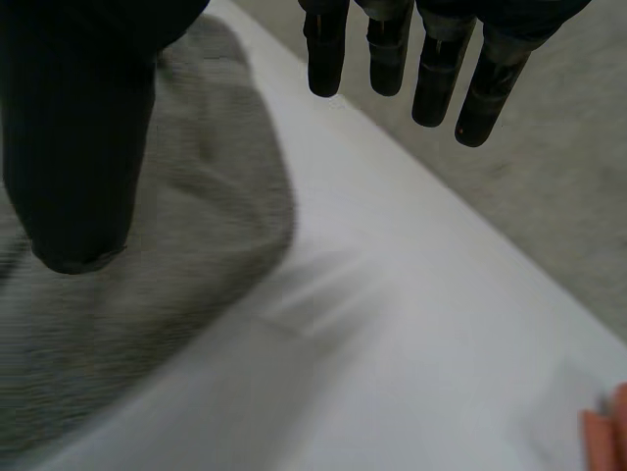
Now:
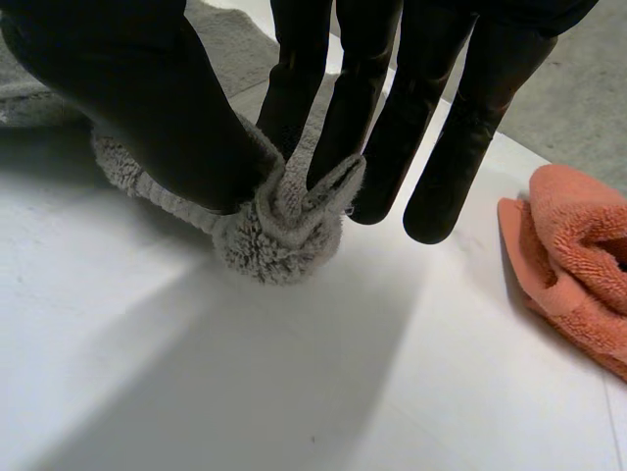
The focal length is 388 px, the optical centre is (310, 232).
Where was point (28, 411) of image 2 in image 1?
out of view
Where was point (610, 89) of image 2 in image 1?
out of view
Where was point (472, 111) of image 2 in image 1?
moved
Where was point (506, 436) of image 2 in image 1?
out of view
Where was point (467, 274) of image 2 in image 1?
out of view
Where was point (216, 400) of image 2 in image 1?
out of view
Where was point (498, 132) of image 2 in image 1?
[570, 298]
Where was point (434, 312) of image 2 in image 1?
out of view
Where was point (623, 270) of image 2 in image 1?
out of view
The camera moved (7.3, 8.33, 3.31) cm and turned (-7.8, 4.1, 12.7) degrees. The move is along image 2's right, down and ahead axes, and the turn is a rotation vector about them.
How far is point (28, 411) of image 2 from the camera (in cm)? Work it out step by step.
Match in image 1: out of view, so can't triangulate
Depth ≈ 10.1 cm
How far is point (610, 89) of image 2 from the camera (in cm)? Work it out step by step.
Match in image 1: out of view, so can't triangulate
Depth ≈ 50.0 cm
